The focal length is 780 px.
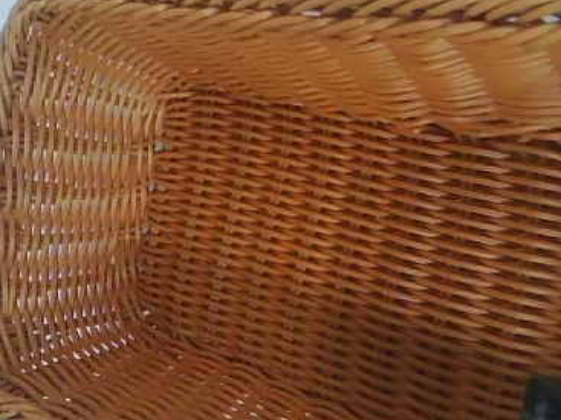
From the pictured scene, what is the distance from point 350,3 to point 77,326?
8.50 inches

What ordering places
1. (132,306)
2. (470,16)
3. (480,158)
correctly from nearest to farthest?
(470,16)
(480,158)
(132,306)

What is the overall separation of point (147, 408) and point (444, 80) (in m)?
0.179

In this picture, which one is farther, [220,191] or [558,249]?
[220,191]

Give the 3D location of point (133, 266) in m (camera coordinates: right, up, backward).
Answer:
(-0.074, -0.029, -0.386)

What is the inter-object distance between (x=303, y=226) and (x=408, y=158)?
0.180ft

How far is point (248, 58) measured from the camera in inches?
11.87

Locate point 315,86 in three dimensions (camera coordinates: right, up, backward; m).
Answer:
(0.014, 0.048, -0.305)

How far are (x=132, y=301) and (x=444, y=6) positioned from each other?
0.758ft

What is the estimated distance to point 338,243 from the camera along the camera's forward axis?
322 mm

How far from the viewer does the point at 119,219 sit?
1.243ft

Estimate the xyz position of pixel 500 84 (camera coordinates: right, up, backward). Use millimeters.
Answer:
(68, 39, -246)

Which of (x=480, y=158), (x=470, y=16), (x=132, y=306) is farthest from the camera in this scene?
(x=132, y=306)

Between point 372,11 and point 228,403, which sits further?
point 228,403

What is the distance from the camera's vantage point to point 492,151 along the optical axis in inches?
11.27

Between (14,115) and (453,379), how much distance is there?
214mm

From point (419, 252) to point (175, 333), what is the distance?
0.446ft

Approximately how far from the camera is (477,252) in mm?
289

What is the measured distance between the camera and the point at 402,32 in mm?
226

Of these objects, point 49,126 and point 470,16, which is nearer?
point 470,16

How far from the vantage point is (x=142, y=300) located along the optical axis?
1.268ft

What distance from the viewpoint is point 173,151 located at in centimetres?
37.5

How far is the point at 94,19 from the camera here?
1.038ft
